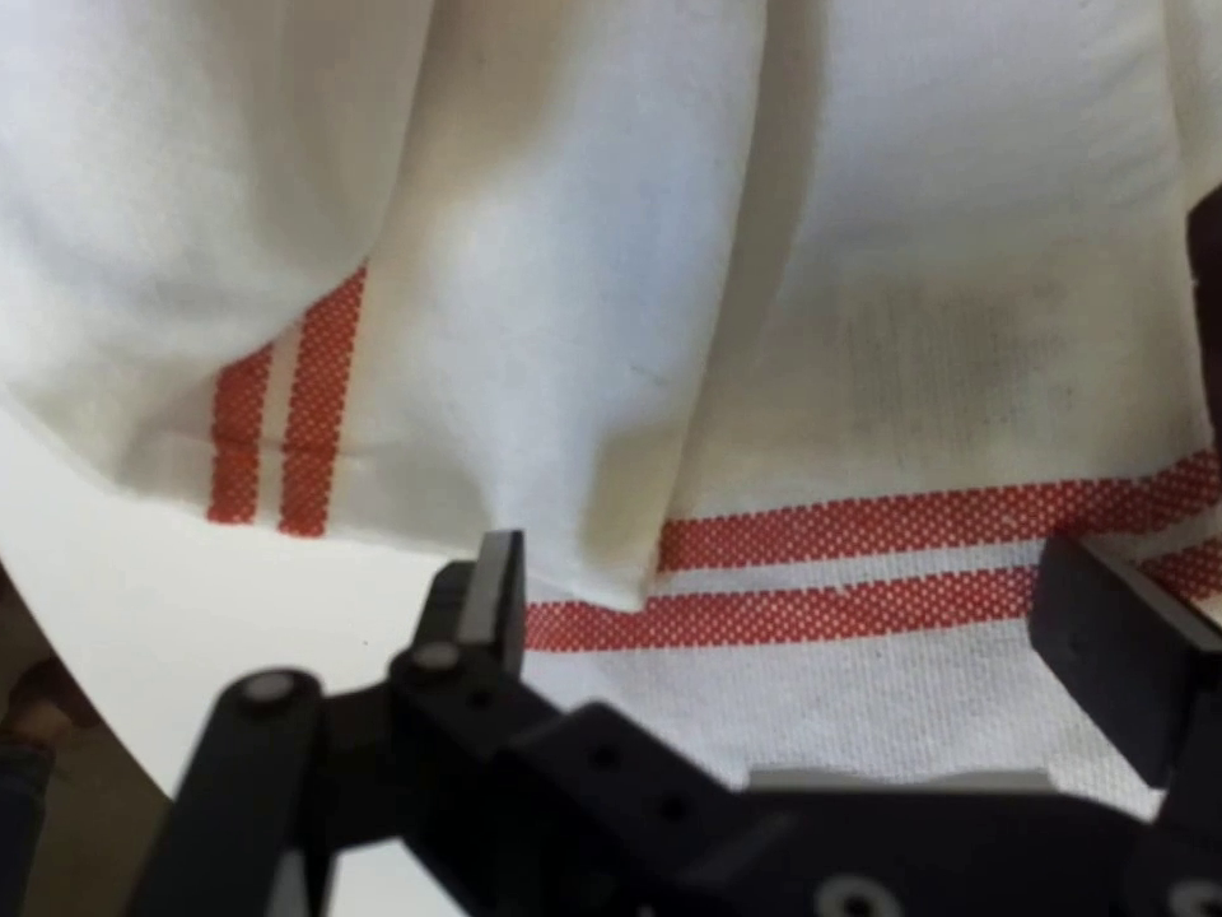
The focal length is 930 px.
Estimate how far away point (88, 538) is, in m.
0.243
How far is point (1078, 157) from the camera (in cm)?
15.2
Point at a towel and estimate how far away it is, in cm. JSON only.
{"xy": [686, 284], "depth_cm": 16.1}
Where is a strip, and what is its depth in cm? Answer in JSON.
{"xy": [320, 377], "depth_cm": 17.7}
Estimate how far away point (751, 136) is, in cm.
15.6
